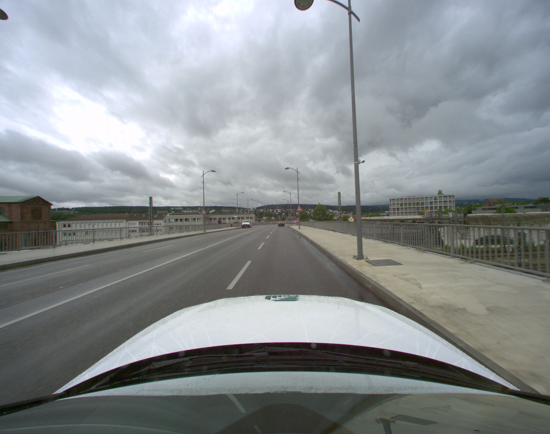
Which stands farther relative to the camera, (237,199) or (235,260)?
(237,199)

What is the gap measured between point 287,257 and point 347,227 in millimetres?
8921

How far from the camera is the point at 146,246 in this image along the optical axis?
44.7 feet

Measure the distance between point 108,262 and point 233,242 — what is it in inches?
270

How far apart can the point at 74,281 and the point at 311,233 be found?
15.4 m

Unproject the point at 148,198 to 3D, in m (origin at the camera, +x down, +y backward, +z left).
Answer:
(-3.99, -45.99, 27.55)

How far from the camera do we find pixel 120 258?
903 cm

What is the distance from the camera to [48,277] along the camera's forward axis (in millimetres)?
6020

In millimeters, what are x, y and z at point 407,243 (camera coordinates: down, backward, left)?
(1020, -7949, -5168)

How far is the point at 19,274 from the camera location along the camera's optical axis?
6635 mm

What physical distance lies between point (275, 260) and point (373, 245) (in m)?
4.53

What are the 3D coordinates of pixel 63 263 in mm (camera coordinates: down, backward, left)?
(1818, -8414, 8356)

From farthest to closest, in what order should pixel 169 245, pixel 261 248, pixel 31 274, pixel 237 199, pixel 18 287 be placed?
pixel 237 199
pixel 169 245
pixel 261 248
pixel 31 274
pixel 18 287

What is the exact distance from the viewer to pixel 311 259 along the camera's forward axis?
24.5ft

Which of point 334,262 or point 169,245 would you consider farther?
point 169,245

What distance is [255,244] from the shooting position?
1215 cm

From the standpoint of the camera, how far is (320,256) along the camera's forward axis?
808cm

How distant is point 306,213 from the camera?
63410 mm

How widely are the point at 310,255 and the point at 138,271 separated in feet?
19.0

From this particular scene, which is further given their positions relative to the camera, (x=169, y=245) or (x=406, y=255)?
(x=169, y=245)

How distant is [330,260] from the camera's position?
723 cm

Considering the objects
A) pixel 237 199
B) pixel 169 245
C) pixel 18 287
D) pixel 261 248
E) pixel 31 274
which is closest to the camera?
pixel 18 287

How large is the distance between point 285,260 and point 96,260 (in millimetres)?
7731
